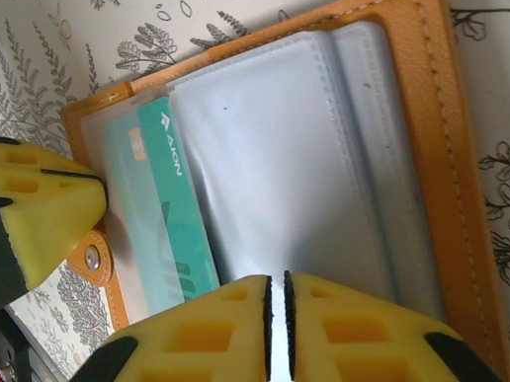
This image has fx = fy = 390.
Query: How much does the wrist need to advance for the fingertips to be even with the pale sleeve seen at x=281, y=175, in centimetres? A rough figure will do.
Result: about 1 centimetre
